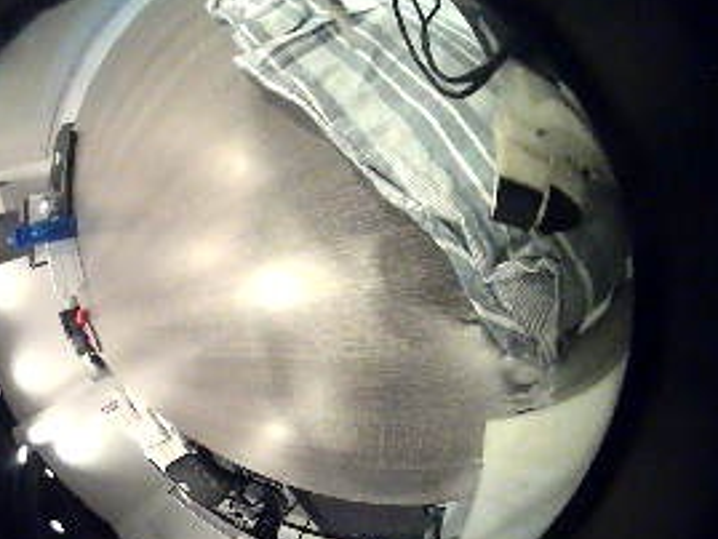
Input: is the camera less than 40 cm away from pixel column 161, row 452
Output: no
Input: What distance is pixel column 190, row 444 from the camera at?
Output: Close to 59.0 cm.
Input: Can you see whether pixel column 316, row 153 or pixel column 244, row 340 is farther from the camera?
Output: That's pixel column 244, row 340.
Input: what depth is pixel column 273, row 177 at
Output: It's 10.8 cm away.
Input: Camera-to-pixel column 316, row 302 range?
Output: Roughly 11.9 cm from the viewpoint.
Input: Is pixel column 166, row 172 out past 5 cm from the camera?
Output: yes
